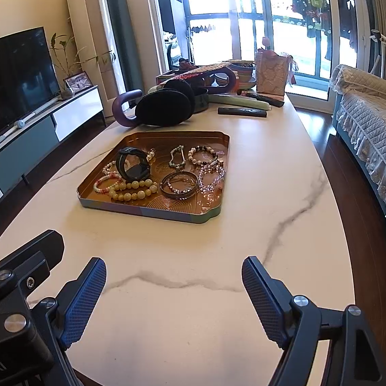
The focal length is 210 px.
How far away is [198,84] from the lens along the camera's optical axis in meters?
0.619

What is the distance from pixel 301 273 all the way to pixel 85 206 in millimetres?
342

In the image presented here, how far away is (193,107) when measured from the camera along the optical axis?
0.522 m

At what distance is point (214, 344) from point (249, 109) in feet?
1.951

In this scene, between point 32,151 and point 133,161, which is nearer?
point 133,161

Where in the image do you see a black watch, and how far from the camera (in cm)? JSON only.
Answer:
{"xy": [133, 167], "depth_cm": 37.9}

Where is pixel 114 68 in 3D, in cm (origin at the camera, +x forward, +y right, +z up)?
(156.1, -68.4, 115.2)

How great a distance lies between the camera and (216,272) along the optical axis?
22.8 centimetres

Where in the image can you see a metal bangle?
(178, 182)

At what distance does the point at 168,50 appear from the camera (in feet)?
7.179

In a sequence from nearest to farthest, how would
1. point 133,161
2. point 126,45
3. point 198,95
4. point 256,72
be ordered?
point 133,161, point 198,95, point 256,72, point 126,45

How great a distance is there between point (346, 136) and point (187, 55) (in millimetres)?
2714

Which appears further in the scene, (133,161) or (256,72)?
(256,72)

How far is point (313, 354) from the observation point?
41 millimetres

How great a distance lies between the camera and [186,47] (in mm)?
2759

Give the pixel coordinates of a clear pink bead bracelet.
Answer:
(211, 176)

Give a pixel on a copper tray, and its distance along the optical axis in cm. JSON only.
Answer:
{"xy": [94, 200], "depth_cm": 30.9}

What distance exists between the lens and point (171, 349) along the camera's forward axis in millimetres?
162

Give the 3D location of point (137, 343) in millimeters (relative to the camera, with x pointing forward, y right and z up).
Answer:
(166, -53, -153)

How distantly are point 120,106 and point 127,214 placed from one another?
35.1cm

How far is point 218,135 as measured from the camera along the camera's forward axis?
456mm
